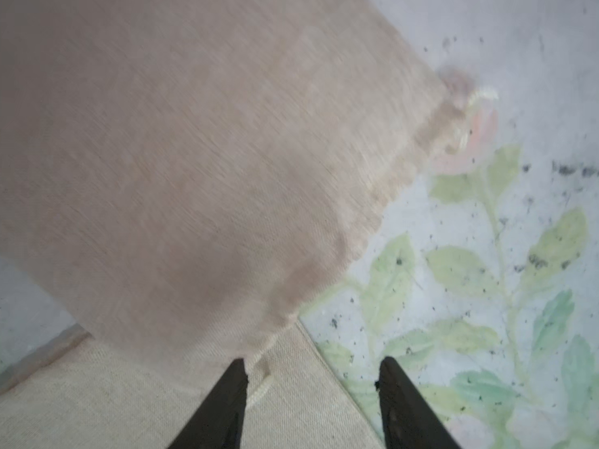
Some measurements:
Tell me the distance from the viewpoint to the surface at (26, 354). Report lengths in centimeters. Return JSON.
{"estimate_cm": 17.3}
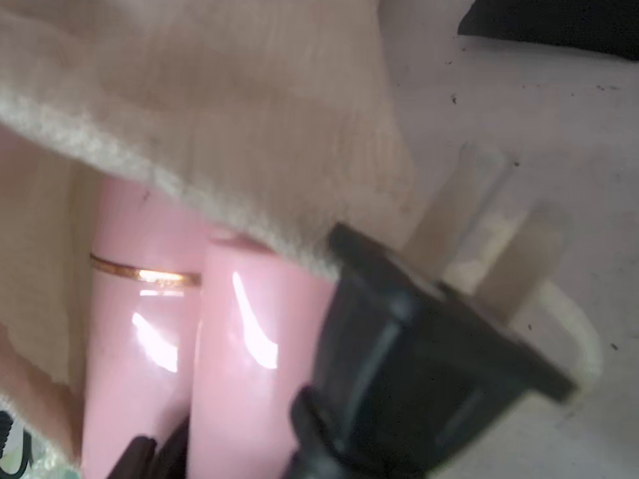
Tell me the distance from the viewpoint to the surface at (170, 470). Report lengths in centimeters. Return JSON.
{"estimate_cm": 7.8}
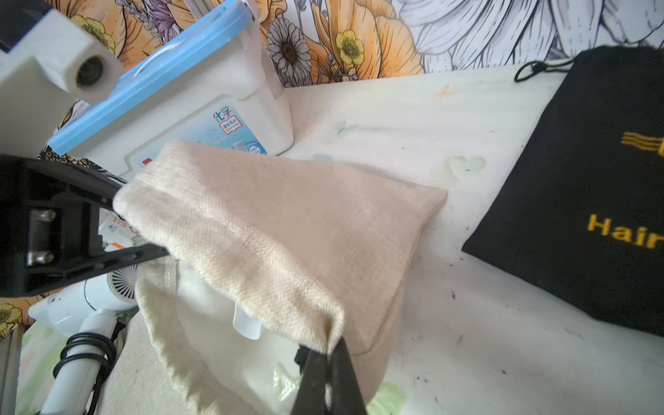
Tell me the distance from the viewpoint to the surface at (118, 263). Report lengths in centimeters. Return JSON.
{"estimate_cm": 14.7}
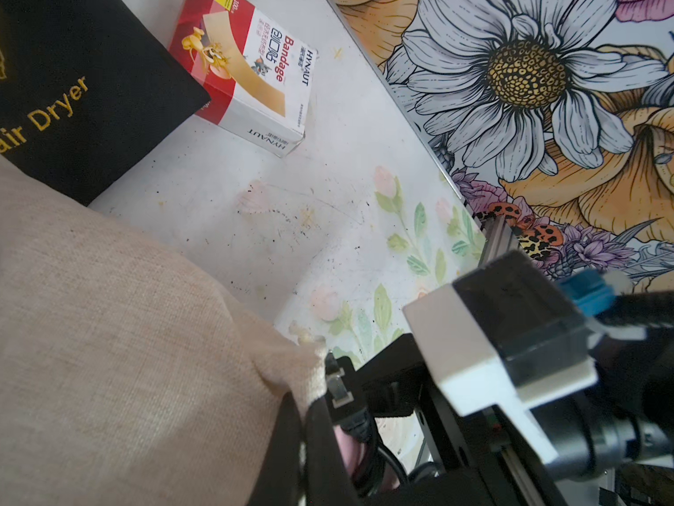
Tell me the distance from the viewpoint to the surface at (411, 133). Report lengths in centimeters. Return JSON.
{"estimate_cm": 48.2}
